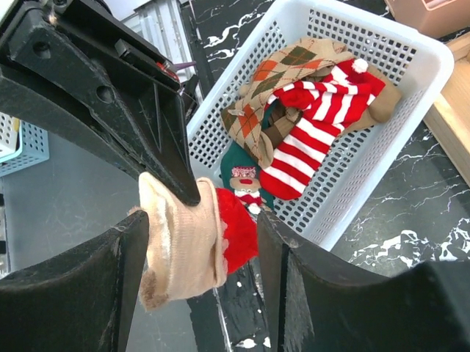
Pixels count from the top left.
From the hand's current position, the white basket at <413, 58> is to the right.
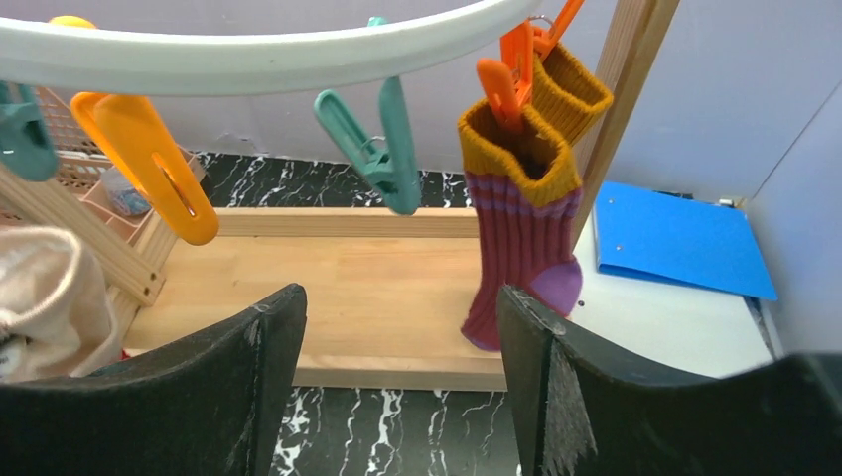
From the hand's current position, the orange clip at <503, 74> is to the right.
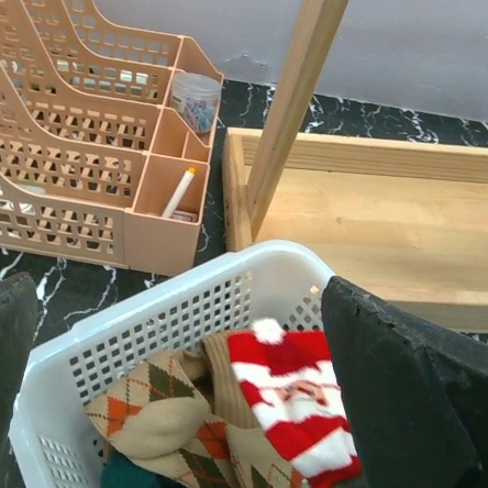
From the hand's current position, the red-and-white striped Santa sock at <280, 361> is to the right.
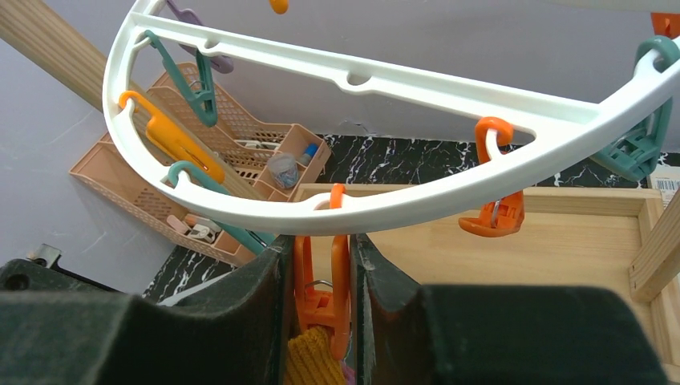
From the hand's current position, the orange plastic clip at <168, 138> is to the left.
